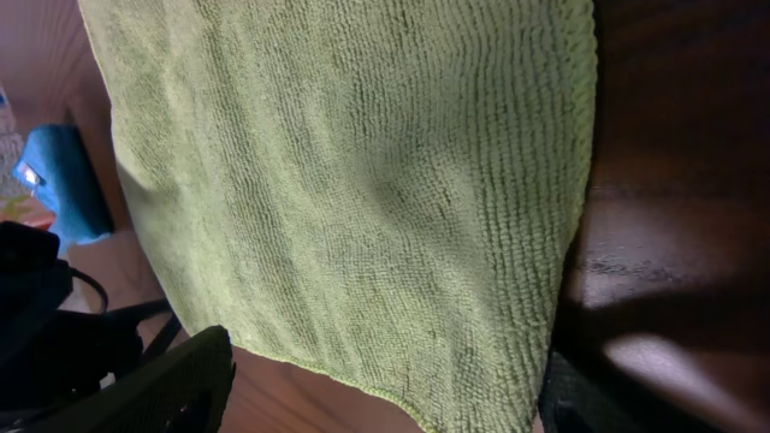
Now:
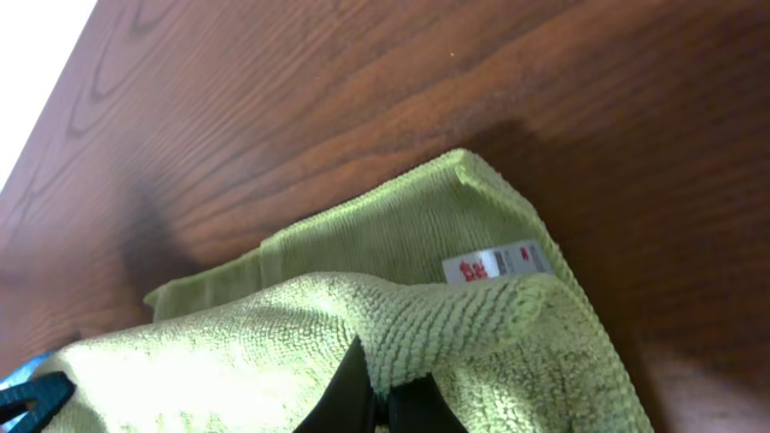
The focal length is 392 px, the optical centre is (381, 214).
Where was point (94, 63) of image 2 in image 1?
out of view
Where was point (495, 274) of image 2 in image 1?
out of view
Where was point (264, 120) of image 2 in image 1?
out of view
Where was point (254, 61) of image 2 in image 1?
out of view
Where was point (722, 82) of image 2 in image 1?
out of view
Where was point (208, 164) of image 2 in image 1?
out of view
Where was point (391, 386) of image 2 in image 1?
on the gripper
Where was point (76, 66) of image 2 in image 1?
out of view
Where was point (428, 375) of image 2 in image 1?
on the gripper
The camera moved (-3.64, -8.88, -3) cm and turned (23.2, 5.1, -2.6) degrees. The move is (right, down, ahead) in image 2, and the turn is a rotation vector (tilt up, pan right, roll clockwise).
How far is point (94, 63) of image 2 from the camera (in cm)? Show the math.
Same point in image 1: out of view, so can't triangulate
Estimated depth ≈ 41.4 cm
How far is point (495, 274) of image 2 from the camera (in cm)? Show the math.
Same point in image 1: out of view, so can't triangulate
Estimated depth ≈ 12.4 cm
